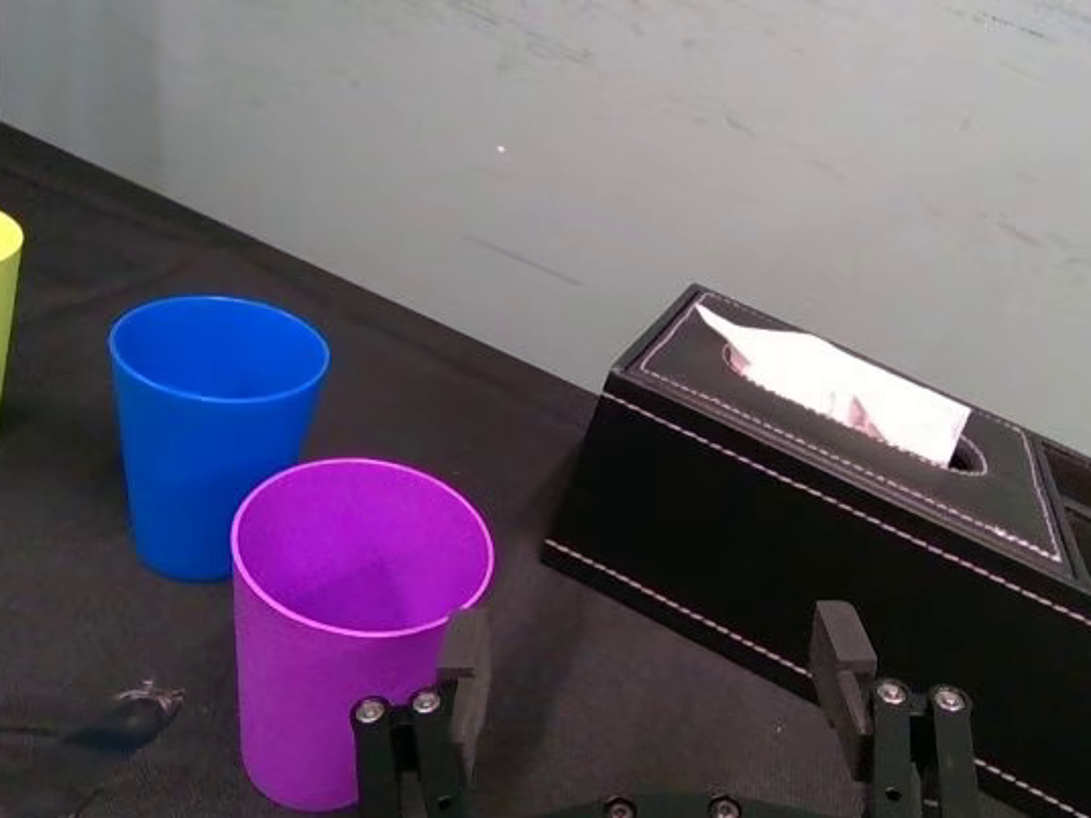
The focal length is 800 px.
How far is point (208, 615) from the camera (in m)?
0.261
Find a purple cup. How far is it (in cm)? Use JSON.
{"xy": [349, 641], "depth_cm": 17.3}
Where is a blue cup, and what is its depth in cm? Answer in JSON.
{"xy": [216, 430], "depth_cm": 23.2}
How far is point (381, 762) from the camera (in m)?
0.141
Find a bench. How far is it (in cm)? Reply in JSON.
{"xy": [64, 682], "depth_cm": 22.7}
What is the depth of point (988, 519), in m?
0.281
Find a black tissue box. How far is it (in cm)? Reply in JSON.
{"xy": [815, 521], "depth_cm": 28.2}
